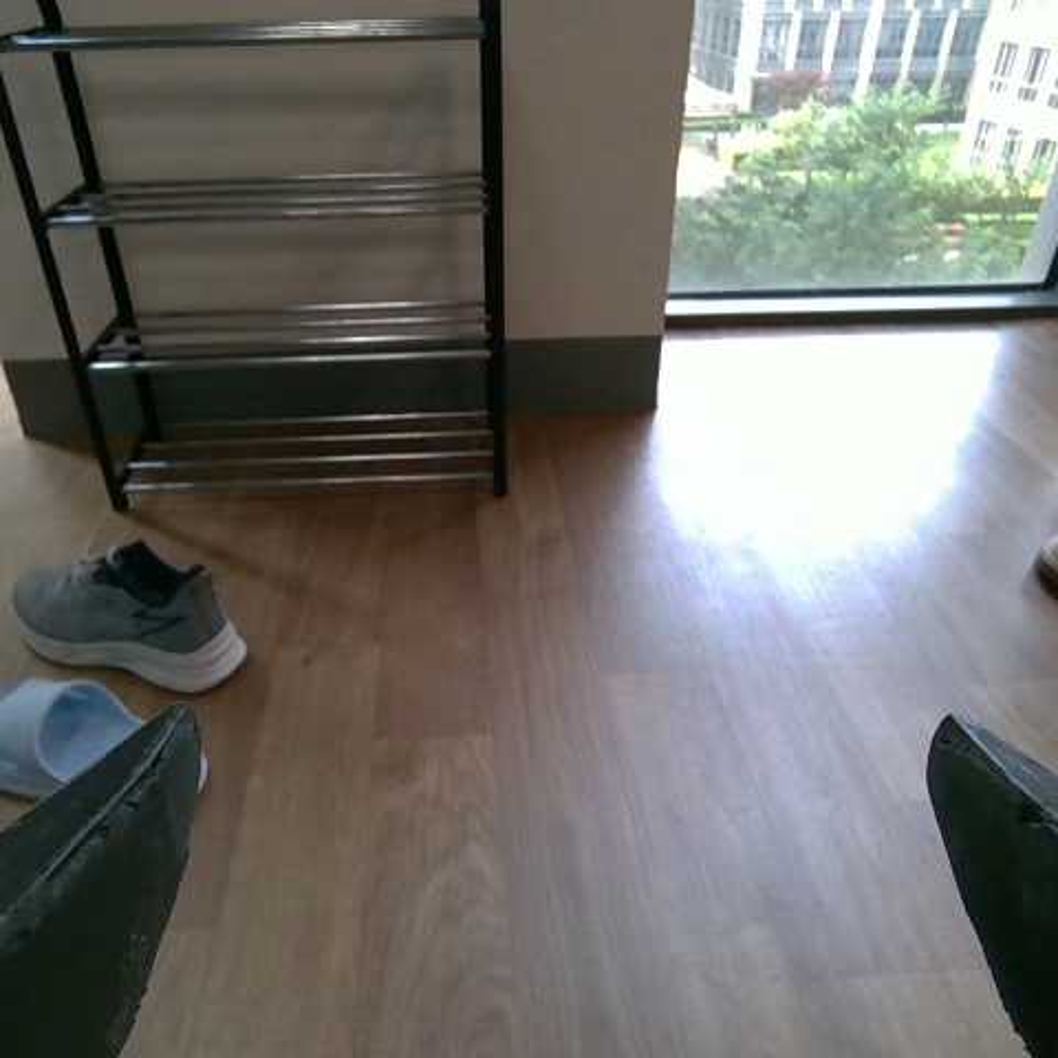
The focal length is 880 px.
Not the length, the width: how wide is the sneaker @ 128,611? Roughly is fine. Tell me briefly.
Approximately 12 centimeters.

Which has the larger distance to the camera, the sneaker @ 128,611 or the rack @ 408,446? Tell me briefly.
Looks like the rack.

